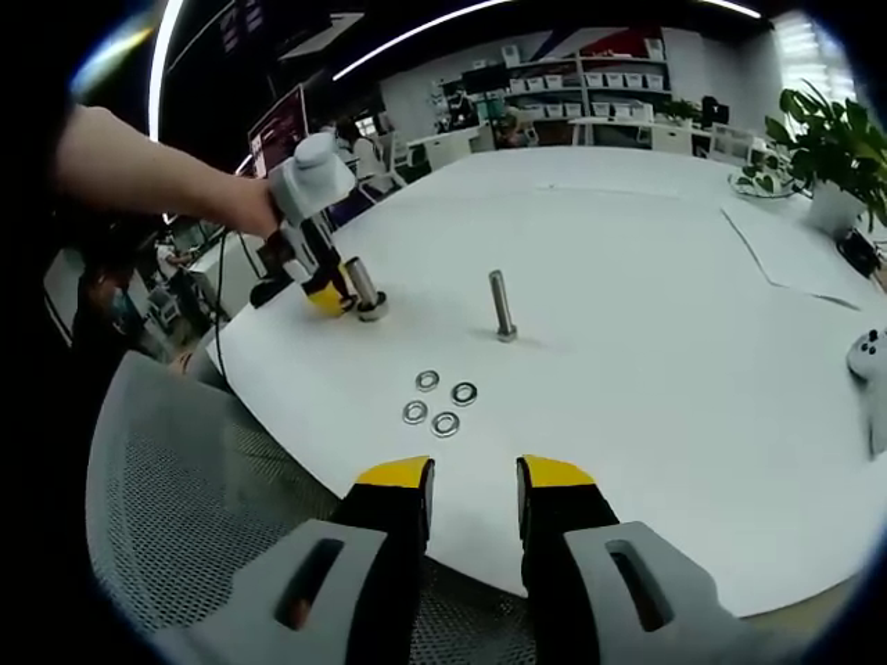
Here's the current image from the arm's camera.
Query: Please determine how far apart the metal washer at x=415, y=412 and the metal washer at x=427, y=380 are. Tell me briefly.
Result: 3.0 cm or so.
